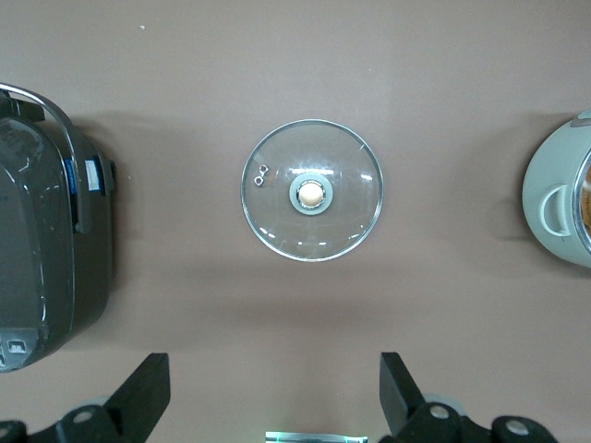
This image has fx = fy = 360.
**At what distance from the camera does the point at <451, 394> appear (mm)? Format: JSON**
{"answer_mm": 653}

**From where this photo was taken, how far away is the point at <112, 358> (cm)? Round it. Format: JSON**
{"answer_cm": 66}

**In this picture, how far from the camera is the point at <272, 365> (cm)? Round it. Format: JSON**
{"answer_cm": 66}

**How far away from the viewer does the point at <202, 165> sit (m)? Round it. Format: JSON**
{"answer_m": 0.61}

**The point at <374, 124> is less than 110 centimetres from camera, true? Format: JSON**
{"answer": true}

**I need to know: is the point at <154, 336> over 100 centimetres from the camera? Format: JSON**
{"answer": false}

